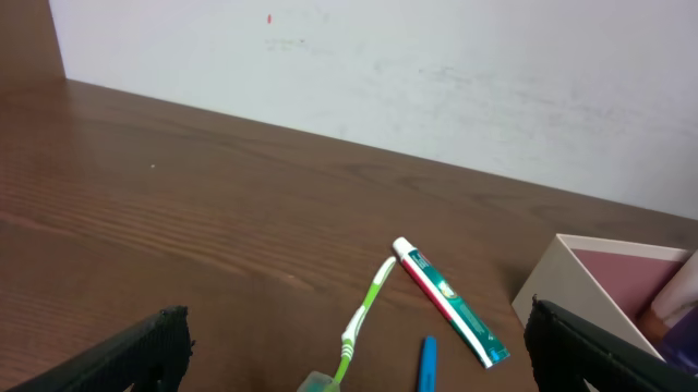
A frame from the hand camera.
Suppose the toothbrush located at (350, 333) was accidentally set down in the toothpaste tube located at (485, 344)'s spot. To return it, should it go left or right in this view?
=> left
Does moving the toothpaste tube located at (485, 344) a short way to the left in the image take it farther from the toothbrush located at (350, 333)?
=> no
